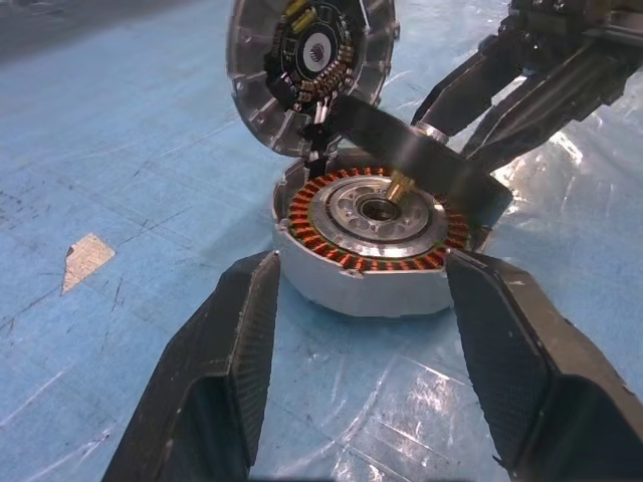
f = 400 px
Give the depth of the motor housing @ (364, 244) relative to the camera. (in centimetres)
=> It's roughly 16 cm from the lens.
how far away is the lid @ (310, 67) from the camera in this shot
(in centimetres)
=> Close to 17 cm.
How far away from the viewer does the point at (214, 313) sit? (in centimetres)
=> 7 cm, roughly.
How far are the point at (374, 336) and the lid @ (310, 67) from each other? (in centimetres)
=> Best guess: 12 cm.
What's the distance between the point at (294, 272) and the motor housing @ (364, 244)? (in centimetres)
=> Best guess: 3 cm.
